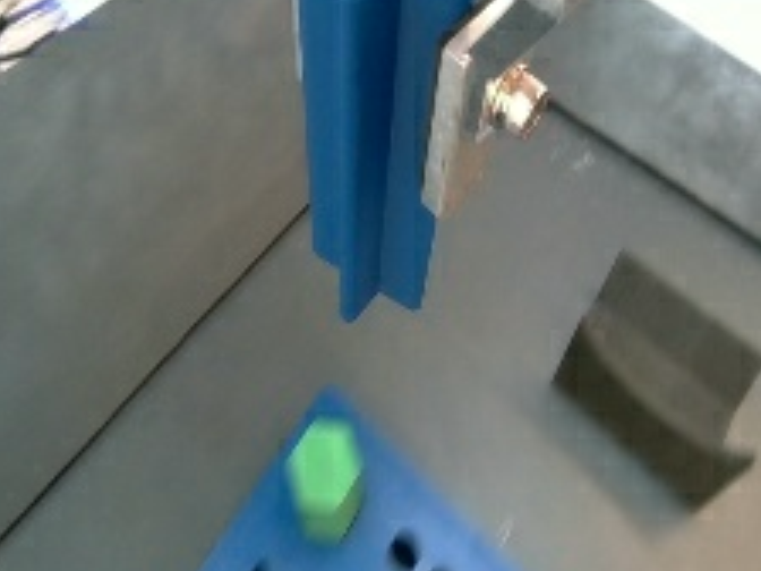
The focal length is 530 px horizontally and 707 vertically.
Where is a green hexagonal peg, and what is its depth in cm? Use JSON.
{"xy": [324, 470], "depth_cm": 30.9}
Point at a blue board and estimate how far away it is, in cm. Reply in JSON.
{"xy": [405, 552], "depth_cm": 35.0}
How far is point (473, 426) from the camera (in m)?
0.425
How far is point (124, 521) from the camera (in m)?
0.393
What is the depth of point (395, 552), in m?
0.349
